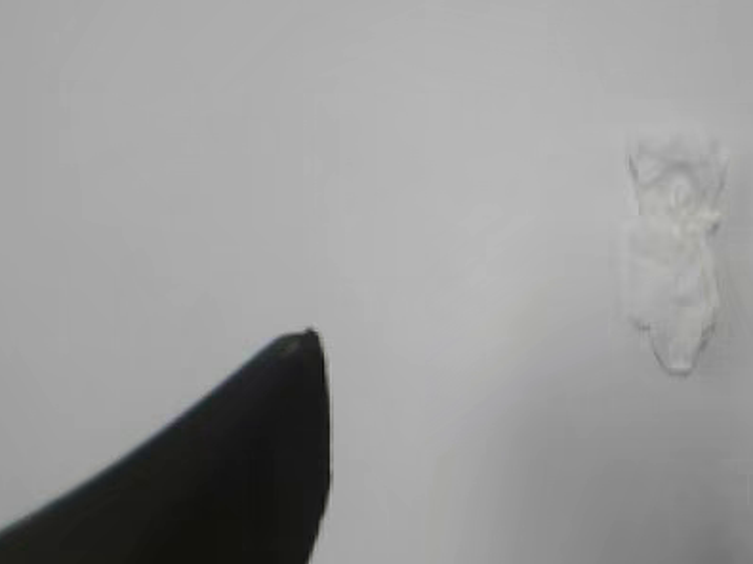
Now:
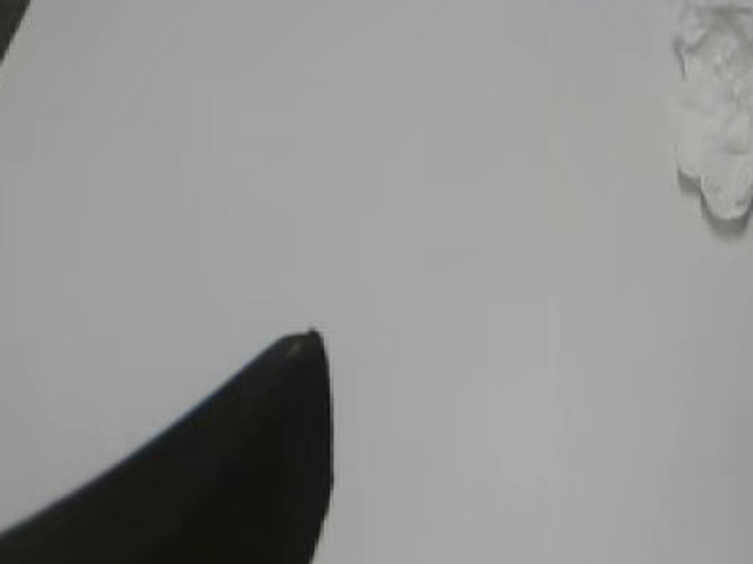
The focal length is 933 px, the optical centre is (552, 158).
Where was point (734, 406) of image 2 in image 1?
[678, 548]
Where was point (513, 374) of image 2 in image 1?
[485, 525]
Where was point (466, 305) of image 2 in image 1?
[439, 458]
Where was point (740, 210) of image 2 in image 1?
[688, 367]
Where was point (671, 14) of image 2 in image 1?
[627, 121]
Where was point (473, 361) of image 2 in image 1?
[449, 513]
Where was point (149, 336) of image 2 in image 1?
hidden
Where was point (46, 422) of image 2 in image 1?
out of view
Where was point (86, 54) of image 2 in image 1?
[40, 186]
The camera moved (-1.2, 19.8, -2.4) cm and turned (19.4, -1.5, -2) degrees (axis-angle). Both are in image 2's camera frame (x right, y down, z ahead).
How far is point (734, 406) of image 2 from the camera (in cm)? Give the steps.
In image 1: (678, 548)
Lens distortion: small
Corrected for the turn = (678, 548) rotated by (-19.4, 1.5, 2) degrees = (714, 1010)
Disparity in y = 1010 - 406 = 604 px
Pixels from centre = 1010 - 158 = 852 px
Depth = (focal length * move down - pixels from centre * move ahead) / disparity = (933 * 19.8 - 852 * (-2.4)) / 604 = (18473.4 - (-2044.8)) / 604 = 20518.2 / 604 = 34.0 cm
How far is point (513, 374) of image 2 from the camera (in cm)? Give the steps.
In image 1: (485, 525)
Lens distortion: small
Corrected for the turn = (485, 525) rotated by (-19.4, 1.5, 2) degrees = (475, 961)
Disparity in y = 961 - 374 = 587 px
Pixels from centre = 961 - 158 = 803 px
Depth = (focal length * move down - pixels from centre * move ahead) / disparity = (933 * 19.8 - 803 * (-2.4)) / 587 = (18473.4 - (-1927.2)) / 587 = 20400.6 / 587 = 34.8 cm
